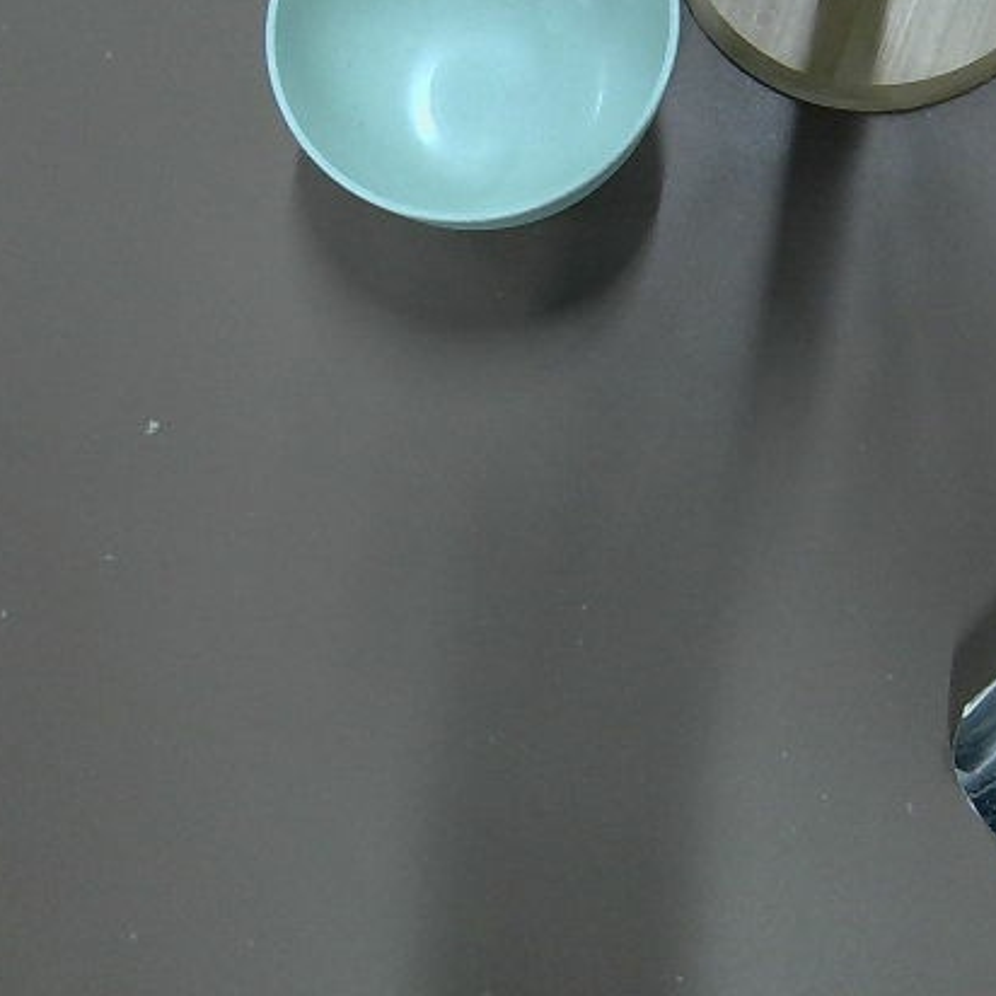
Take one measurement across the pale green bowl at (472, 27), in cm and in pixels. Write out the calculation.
Actual span ~ 13.3 cm
Edge pixels: (267, 31), (678, 31)
Apparent span = 678 - 267 = 411 px
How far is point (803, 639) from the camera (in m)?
0.376
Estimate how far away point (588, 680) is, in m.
0.379
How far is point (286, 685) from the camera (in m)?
0.387
